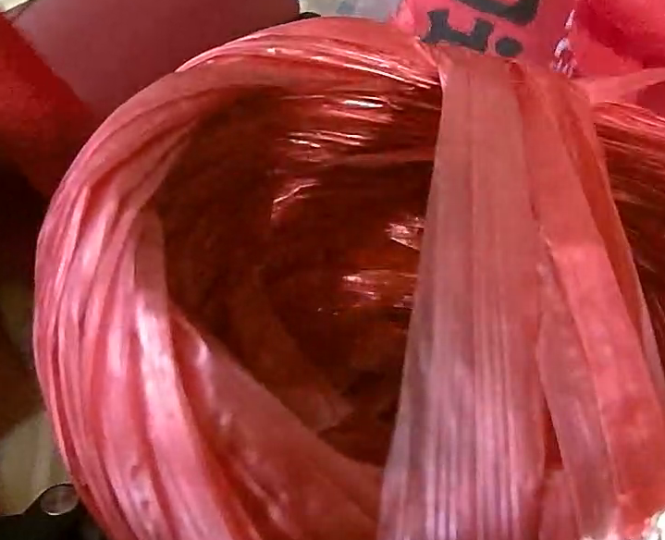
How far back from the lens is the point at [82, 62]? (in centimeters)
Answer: Maybe 10.7 centimeters.
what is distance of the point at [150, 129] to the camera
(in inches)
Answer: That's 2.9 inches.
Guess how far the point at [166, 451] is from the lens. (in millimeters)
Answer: 57 millimeters.
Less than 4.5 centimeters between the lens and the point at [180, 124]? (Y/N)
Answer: N
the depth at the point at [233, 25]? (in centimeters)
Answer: 14.9 centimeters or so.
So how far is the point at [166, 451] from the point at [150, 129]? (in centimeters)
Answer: Somewhere around 4.1 centimeters.
